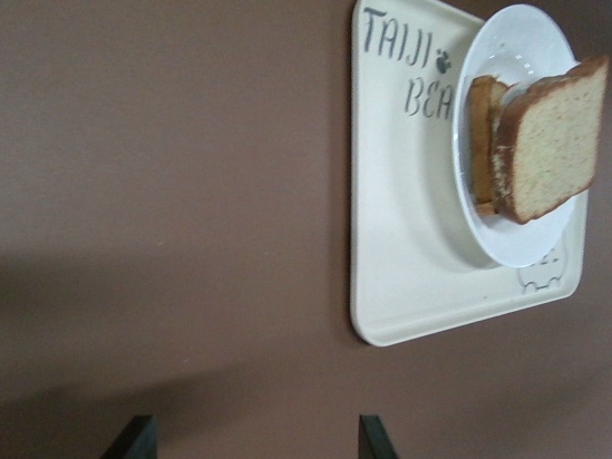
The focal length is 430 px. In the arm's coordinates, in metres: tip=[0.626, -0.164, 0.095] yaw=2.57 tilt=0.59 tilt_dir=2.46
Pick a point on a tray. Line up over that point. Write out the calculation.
Tray: pixel (423, 279)
Going straight down, the gripper lands at: (173, 358)
Error right in the picture ≈ 0.218 m
Error up in the picture ≈ 0.020 m
Picture right, in the arm's axes = (cos(yaw), sin(yaw)) = (cos(2.57), sin(2.57)) = (-0.841, 0.541)
Picture up, in the arm's axes = (-sin(yaw), cos(yaw)) = (-0.541, -0.841)
Move = error right × picture right + error up × picture up = 0.218 × (-0.841, 0.541) + 0.020 × (-0.541, -0.841) = (-0.194, 0.101) m
Goal = tip + move = (0.626, -0.164) + (-0.194, 0.101) = (0.432, -0.063) m
Length of the move = √((-0.194)² + 0.101²) = 0.219 m
Lined up already (within 0.02 m)? 0.219 ≥ 0.02, so no
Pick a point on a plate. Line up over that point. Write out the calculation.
Plate: pixel (520, 46)
Going straight down, the gripper lands at: (173, 358)
Error right in the picture ≈ 0.315 m
Error up in the picture ≈ 0.216 m
Picture right, in the arm's axes = (cos(yaw), sin(yaw)) = (cos(2.57), sin(2.57)) = (-0.841, 0.541)
Picture up, in the arm's axes = (-sin(yaw), cos(yaw)) = (-0.541, -0.841)
Move = error right × picture right + error up × picture up = 0.315 × (-0.841, 0.541) + 0.216 × (-0.541, -0.841) = (-0.382, -0.011) m
Goal = tip + move = (0.626, -0.164) + (-0.382, -0.011) = (0.244, -0.175) m
Length of the move = √((-0.382)² + (-0.011)²) = 0.382 m
Lined up already (within 0.02 m)? 0.382 ≥ 0.02, so no
